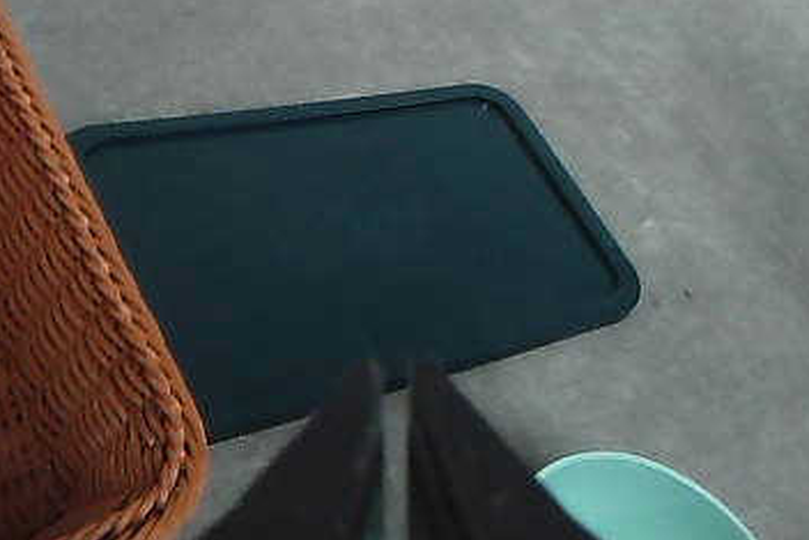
The lateral correction needed for the brown wicker basket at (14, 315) is to the left.
Along the tool axis, the brown wicker basket sits beyond the tool tip by twenty-three centimetres.
